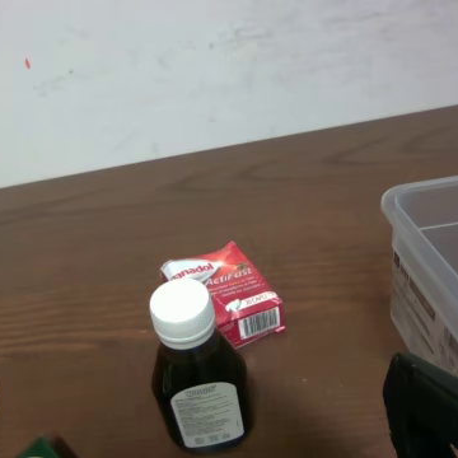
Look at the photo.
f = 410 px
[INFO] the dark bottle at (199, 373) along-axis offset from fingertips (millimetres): 83
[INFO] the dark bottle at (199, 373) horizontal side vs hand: right
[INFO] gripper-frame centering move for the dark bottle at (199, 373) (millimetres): right 11, down 83
